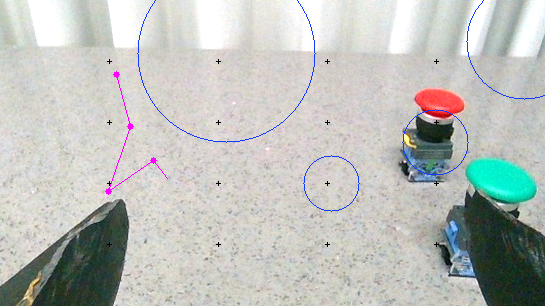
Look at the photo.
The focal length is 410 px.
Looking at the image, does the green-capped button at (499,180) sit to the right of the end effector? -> yes
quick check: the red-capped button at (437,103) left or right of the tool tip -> right
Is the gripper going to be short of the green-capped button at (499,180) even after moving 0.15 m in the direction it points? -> no
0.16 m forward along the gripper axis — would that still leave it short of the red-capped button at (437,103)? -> yes
